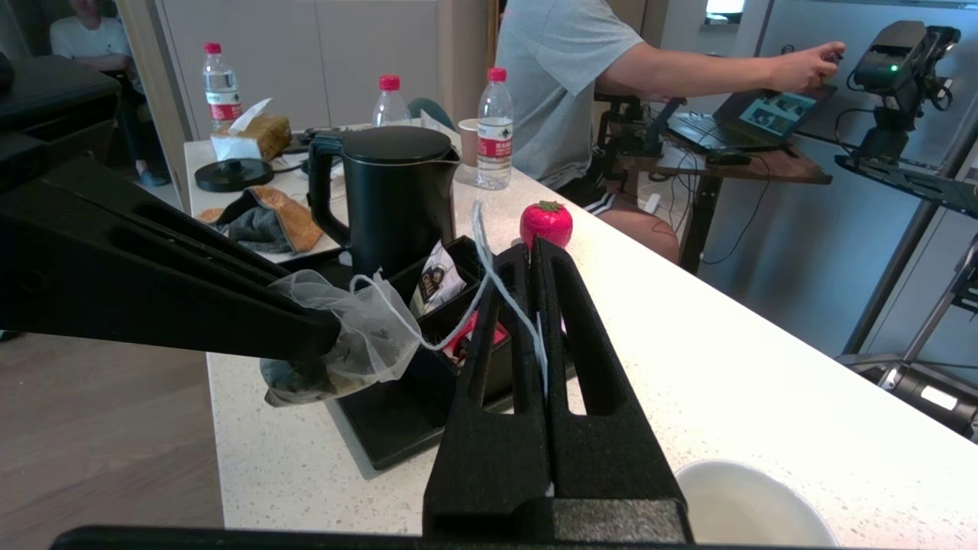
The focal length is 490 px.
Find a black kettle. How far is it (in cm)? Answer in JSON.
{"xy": [402, 159], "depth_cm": 50.2}
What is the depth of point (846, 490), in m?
0.394
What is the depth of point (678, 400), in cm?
47.4
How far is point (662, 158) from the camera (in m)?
1.290
